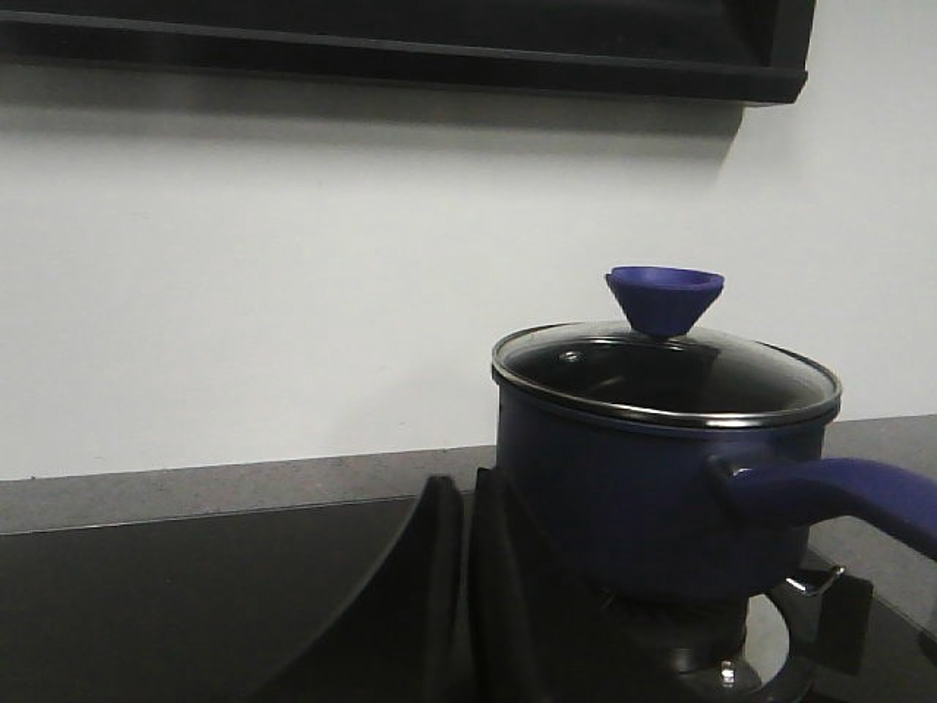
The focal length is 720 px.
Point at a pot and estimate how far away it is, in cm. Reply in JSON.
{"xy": [662, 440], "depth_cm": 29.5}
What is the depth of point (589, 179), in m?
0.615
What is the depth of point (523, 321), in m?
0.630
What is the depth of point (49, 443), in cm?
55.9
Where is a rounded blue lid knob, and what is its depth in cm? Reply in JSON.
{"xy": [662, 300], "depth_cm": 33.7}
